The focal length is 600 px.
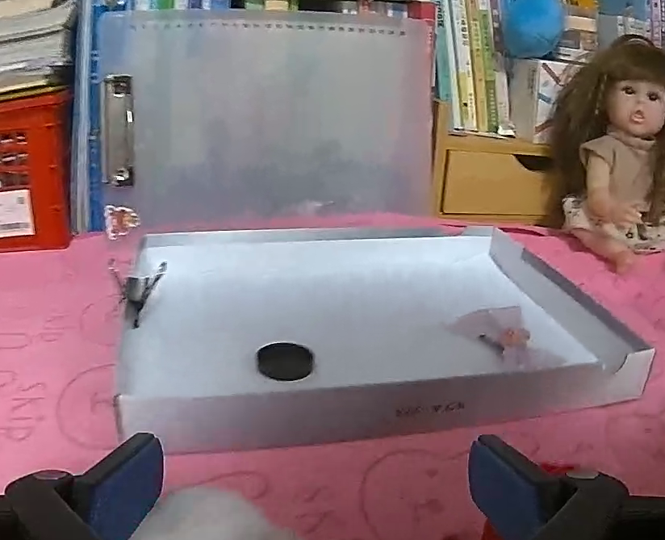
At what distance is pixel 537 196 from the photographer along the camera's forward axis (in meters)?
0.66

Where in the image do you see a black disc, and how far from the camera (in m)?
[284,360], 0.355 m

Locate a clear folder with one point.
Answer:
(274, 112)

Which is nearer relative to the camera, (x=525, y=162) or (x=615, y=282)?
(x=615, y=282)

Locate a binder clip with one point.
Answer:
[141,294]

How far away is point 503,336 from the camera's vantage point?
1.232ft

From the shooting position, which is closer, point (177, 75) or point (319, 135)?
point (177, 75)

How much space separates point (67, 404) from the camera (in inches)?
11.94

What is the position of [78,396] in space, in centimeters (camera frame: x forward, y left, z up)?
(31.2, 14.2, -7.0)

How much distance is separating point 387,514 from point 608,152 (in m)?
0.49

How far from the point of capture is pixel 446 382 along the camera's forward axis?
292mm

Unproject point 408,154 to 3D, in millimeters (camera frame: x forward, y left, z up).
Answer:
(604, -78, 118)

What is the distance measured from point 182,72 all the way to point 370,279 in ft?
0.85

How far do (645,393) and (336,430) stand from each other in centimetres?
20.8

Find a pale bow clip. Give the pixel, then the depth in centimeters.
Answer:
(508, 342), 37.2 centimeters

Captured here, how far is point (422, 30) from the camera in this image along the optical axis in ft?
1.88

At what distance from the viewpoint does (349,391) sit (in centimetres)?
28.3

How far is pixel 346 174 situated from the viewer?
0.60 metres

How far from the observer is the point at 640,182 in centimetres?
59.2

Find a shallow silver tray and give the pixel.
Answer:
(387, 415)

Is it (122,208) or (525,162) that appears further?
(525,162)

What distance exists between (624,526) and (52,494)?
0.09 metres
